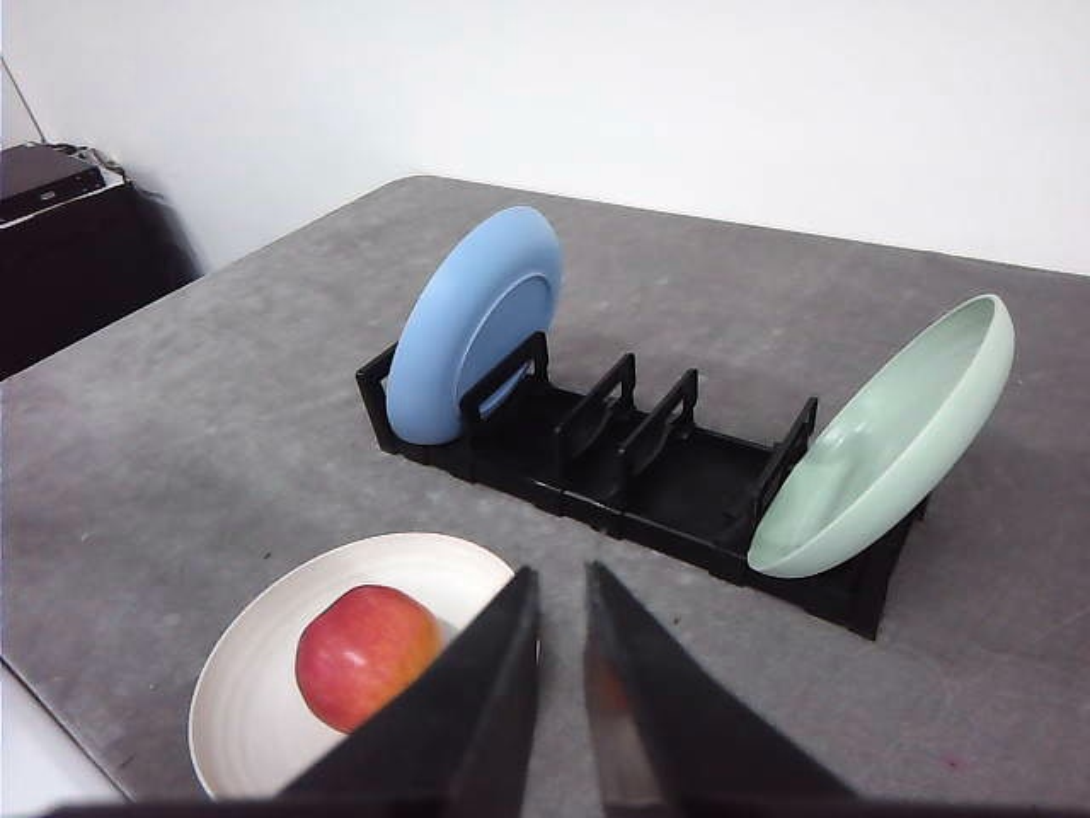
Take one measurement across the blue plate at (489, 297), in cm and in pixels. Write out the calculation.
Real span ≈ 18.3 cm
Edges: (390, 420), (550, 228)
Span in pixels = sqrt((550 - 390)^2 + (420 - 228)^2) = 250 px
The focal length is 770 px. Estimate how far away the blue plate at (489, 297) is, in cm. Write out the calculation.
Depth = focal length * real span / span in pixels = 770 * 18.3 / 250 = 56.4 cm
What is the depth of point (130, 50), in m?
1.465
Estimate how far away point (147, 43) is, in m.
1.414
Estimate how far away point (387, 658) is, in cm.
40.2
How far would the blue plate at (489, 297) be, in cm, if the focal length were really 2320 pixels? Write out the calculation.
Depth = focal length * real span / span in pixels = 2320 * 18.3 / 250 = 169.8 cm
